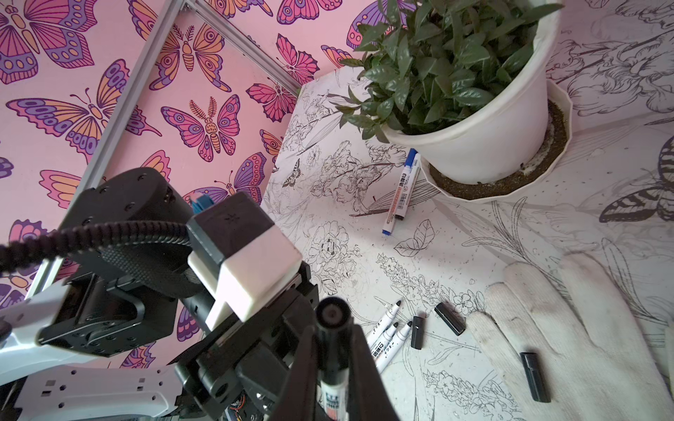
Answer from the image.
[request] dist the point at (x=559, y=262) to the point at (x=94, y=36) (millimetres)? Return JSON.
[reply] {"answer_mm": 911}
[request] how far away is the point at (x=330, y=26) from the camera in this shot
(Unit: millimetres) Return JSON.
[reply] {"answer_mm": 568}
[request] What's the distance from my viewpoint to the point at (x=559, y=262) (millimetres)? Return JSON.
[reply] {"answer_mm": 233}
